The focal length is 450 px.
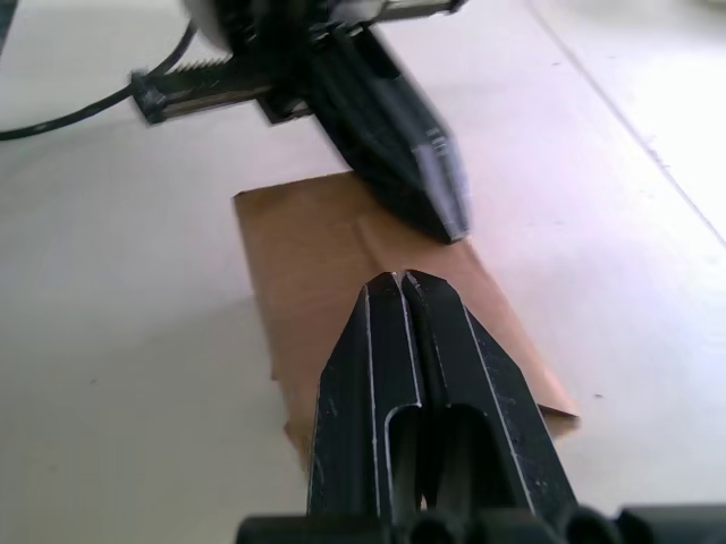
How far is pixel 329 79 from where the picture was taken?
0.136 m

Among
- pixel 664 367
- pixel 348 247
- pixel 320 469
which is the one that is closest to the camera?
pixel 320 469

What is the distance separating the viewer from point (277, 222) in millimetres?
130

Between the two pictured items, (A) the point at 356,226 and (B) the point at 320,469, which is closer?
(B) the point at 320,469

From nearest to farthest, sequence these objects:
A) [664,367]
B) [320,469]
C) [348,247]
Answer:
[320,469] → [348,247] → [664,367]

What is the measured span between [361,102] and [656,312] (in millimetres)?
155

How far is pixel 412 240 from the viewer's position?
0.133 m

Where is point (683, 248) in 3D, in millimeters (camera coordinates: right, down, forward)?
(154, -9, 215)

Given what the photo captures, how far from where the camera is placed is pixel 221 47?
0.468 ft

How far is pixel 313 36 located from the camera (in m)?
0.136

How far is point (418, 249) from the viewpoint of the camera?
131mm

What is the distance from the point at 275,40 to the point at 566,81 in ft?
0.757

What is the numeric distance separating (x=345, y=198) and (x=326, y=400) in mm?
85

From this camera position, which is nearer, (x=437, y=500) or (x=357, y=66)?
(x=437, y=500)

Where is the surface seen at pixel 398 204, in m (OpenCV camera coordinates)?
(0.011, -0.019, 0.135)

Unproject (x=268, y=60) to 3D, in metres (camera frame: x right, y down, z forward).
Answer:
(-0.030, -0.065, 0.140)

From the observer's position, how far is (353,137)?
0.446ft

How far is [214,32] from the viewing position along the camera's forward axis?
138 mm

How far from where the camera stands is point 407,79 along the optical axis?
0.452ft

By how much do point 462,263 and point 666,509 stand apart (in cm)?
8.6

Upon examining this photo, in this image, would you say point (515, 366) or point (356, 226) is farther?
point (356, 226)

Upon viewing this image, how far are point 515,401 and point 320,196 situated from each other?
0.090 m

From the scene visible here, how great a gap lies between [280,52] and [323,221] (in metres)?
0.057
